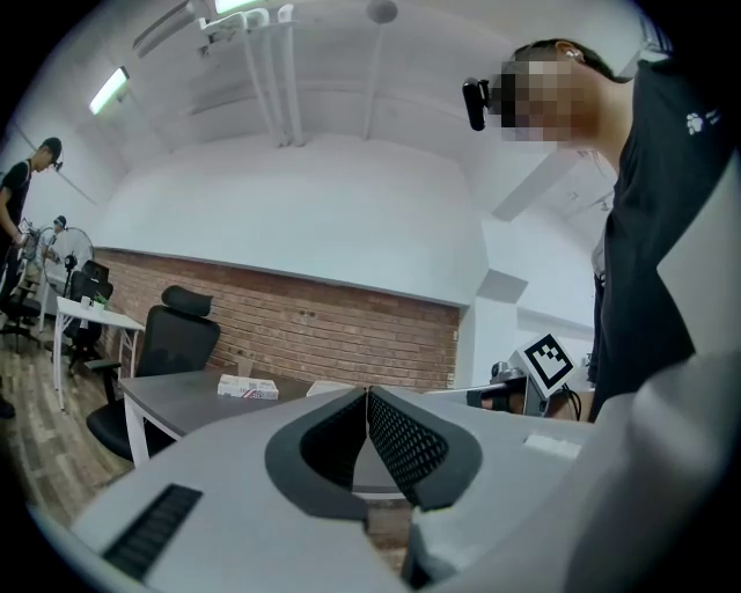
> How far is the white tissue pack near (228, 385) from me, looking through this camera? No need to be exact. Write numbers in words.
Fifty-seven centimetres
